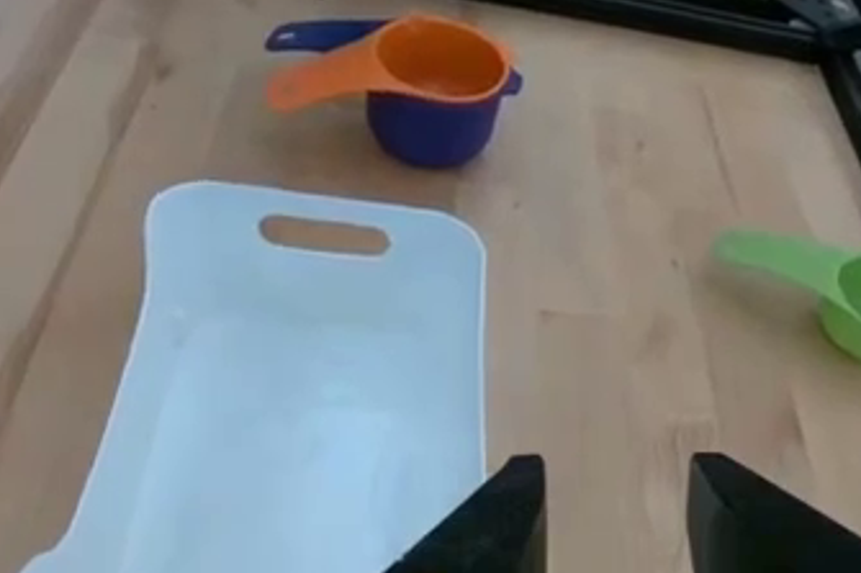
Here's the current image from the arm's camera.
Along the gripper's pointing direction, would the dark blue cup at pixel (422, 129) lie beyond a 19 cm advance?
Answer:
yes
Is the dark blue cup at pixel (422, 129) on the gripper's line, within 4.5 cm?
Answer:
no
